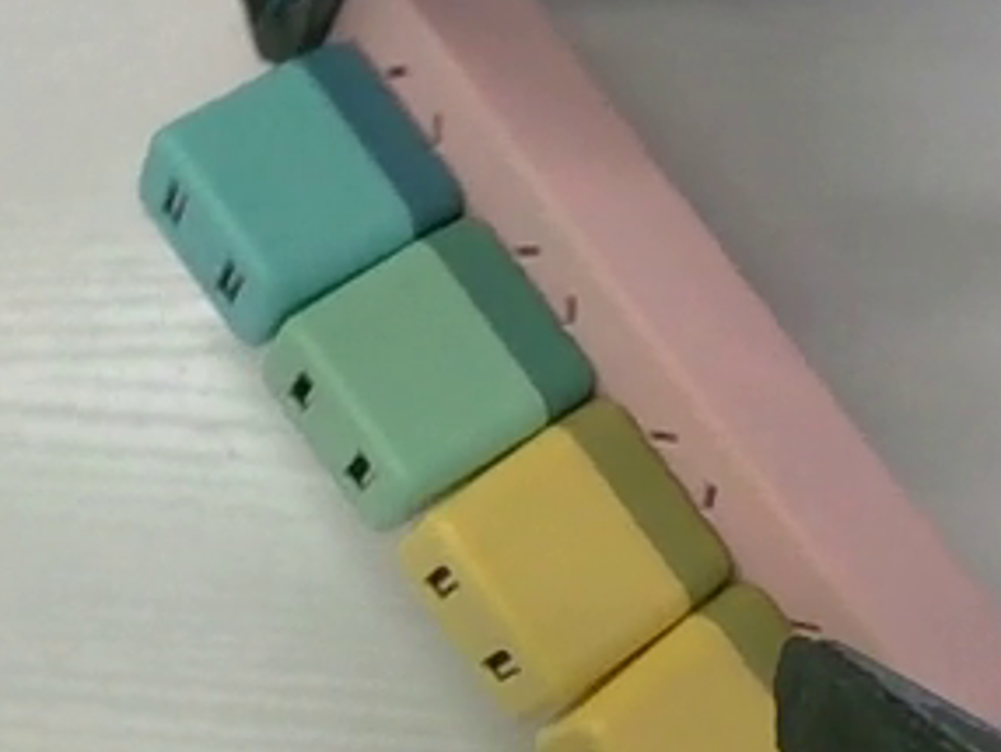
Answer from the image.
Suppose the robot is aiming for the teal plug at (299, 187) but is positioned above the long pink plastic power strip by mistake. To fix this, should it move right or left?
left
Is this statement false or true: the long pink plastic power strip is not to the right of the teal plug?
false
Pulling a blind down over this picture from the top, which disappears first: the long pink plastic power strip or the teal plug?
the teal plug
